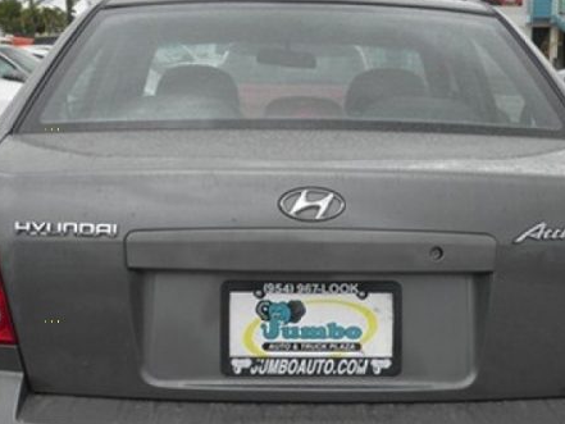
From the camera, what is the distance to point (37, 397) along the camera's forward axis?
2.01 m

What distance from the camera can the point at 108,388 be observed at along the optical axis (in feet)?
6.52

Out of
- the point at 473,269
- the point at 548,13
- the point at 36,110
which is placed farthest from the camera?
the point at 548,13

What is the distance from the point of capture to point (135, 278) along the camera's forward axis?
1.96m

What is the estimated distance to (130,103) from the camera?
8.50 ft

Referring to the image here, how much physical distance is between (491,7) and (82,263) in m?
1.87

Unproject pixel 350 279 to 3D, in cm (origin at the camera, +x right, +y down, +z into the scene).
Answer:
(14, 14, 195)

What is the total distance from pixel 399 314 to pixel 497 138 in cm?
62

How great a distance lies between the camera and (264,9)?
9.67 feet

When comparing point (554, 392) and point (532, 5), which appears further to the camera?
point (532, 5)

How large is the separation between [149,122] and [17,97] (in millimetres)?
419

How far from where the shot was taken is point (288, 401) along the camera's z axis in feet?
6.52

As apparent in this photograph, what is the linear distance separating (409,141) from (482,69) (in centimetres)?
68

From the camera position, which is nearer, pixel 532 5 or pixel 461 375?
pixel 461 375

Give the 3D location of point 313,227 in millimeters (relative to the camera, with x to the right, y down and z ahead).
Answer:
(61, 31, 1924)

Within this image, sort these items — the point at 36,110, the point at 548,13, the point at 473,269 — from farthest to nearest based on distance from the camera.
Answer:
1. the point at 548,13
2. the point at 36,110
3. the point at 473,269

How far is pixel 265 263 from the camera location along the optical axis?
6.34 feet

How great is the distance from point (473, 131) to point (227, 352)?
89 centimetres

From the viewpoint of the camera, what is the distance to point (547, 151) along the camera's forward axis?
7.46ft

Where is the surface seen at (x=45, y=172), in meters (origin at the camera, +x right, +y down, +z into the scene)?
(-0.50, -0.08, 2.07)

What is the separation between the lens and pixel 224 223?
76.2 inches

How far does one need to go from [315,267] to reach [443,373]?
0.35 metres
